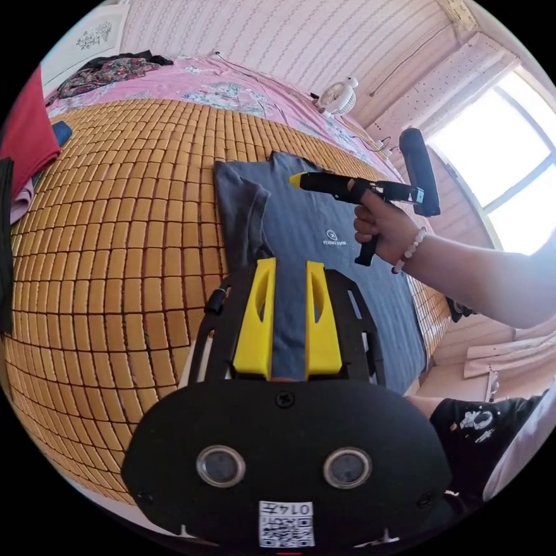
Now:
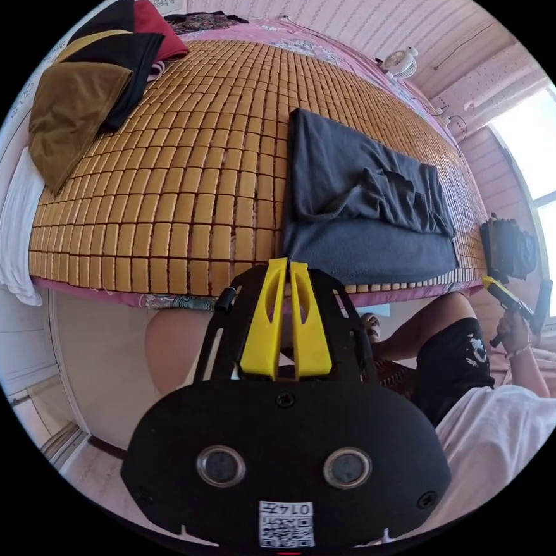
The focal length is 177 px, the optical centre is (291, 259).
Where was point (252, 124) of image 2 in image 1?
[132, 329]
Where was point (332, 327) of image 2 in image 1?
on the gripper
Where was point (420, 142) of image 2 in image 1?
hidden
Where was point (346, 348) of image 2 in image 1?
on the gripper
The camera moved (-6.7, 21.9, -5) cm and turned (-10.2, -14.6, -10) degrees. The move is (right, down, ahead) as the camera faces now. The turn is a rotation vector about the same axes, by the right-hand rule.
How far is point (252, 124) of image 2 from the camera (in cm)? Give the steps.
Same point in image 1: (132, 329)
Lens distortion: too large to triangulate
Estimated depth ~ 21.7 cm
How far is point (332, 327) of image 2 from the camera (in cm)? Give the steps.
Same point in image 1: it moves with the camera, so can't triangulate
Estimated depth ~ 7.5 cm
